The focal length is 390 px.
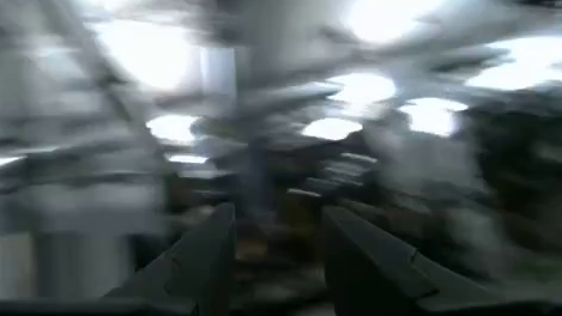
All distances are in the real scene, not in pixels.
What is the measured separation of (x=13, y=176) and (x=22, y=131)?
0.278 m

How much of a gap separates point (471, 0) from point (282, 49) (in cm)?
103.9

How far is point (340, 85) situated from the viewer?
233.8cm

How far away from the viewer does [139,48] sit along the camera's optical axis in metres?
1.764

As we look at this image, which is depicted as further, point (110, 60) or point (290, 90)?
point (290, 90)

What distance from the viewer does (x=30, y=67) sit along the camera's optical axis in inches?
67.15

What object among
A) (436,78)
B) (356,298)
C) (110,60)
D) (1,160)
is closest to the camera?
(356,298)

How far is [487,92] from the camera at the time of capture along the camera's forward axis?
251.7 cm

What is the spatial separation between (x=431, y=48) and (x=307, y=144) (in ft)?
2.958

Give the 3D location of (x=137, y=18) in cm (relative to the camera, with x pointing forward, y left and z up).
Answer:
(166.0, 64.3, 62.3)

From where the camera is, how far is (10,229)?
1.942m

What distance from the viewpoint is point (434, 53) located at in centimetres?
233.1

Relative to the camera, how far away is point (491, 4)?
2167mm

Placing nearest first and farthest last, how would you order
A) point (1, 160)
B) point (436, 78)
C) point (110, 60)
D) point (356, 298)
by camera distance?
point (356, 298) → point (110, 60) → point (1, 160) → point (436, 78)

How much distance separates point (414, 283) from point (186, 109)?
2159 millimetres

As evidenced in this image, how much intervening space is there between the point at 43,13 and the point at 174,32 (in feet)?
1.808

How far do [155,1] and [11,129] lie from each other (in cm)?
108.5

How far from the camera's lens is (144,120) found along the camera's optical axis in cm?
210.2

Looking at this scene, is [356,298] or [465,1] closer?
[356,298]

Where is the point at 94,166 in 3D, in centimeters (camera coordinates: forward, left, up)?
(211.3, 106.6, -5.2)

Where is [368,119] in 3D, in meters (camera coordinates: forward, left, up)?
(2.507, -0.545, 0.247)

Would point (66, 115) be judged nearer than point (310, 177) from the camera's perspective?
Yes

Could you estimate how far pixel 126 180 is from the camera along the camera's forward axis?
2.143m
